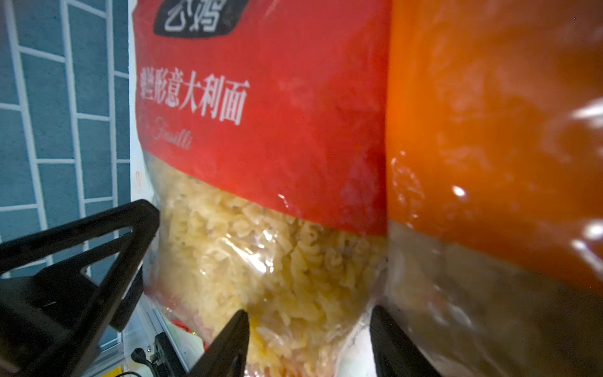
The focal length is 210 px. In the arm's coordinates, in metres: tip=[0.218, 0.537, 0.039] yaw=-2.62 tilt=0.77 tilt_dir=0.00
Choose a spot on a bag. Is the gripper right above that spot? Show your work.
Bag: at (260, 96)
Going straight down, the gripper lands at: (304, 318)
Error right in the image ≈ 0.000 m
Error up in the image ≈ 0.083 m
Image right, in the arm's axes = (cos(yaw), sin(yaw)) = (cos(-2.62), sin(-2.62)) = (-0.867, -0.498)
Image up, in the arm's axes = (-sin(yaw), cos(yaw)) = (0.498, -0.867)
Move = error right · image right + error up · image up = 0.000 · (-0.867, -0.498) + 0.083 · (0.498, -0.867) = (0.041, -0.072) m
New position = tip + move = (0.218, 0.537) + (0.041, -0.072) = (0.259, 0.465) m
Length of the move = √(0.041² + (-0.072)²) = 0.083 m
Lined up (within 0.02 m)? 0.083 ≥ 0.02, so no
